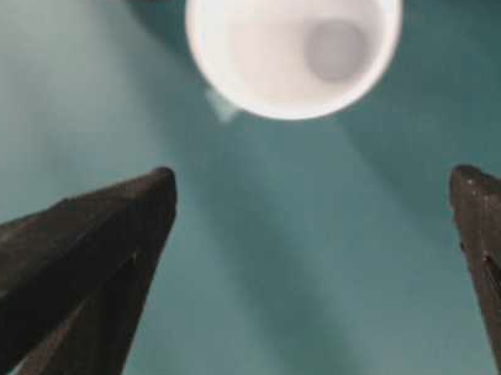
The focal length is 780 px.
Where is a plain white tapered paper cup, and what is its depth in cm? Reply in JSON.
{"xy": [293, 11], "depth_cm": 33.3}
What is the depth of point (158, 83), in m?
0.364
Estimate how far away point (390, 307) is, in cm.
33.5
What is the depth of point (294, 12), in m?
0.335
